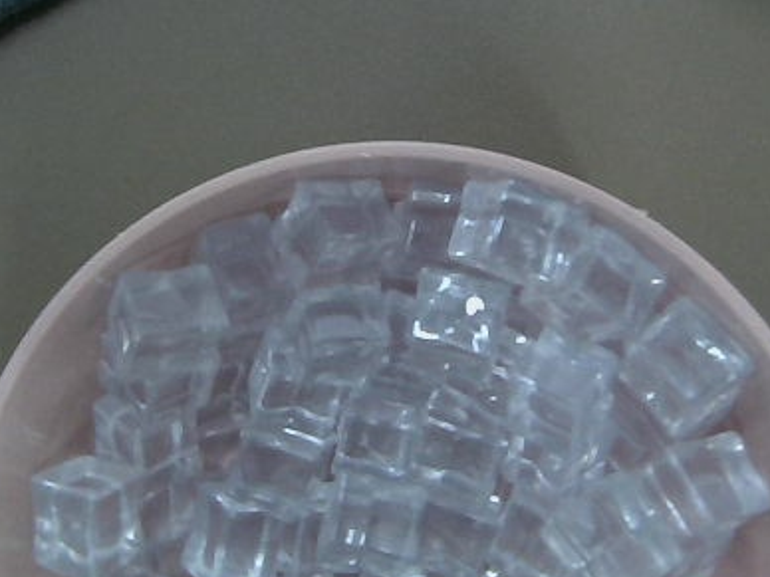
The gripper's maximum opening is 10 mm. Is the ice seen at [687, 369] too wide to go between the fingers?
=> yes
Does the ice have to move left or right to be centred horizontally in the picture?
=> left
